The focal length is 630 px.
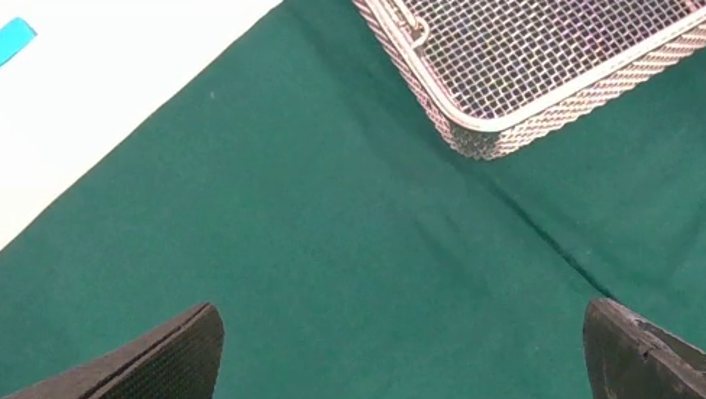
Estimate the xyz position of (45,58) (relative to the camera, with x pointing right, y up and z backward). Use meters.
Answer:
(-0.207, 0.095, -0.445)

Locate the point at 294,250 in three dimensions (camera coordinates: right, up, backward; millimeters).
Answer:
(-33, -30, -366)

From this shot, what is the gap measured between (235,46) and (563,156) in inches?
8.64

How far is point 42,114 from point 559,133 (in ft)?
1.088

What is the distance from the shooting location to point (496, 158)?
0.361 metres

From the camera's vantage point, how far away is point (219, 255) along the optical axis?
374mm

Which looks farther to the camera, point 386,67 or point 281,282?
point 386,67

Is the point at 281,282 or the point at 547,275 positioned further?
the point at 281,282

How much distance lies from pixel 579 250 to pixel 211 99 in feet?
0.799

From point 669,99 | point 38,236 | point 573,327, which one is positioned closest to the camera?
point 573,327

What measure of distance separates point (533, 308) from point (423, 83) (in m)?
0.134

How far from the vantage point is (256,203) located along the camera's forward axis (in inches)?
14.95

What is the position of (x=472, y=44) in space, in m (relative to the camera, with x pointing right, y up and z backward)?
(0.074, 0.096, -0.387)

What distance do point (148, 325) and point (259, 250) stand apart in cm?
7.7

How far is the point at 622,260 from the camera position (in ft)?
1.083

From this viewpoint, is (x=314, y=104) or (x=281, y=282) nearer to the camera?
(x=281, y=282)

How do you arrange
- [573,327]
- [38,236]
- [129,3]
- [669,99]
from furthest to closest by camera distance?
[129,3] > [38,236] > [669,99] > [573,327]

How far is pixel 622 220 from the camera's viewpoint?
33.7 centimetres

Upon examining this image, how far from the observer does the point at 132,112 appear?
0.417 meters

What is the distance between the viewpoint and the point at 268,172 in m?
0.385

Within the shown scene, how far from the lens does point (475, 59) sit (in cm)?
38.2

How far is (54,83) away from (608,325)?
1.356 feet

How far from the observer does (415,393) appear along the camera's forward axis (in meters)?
0.329
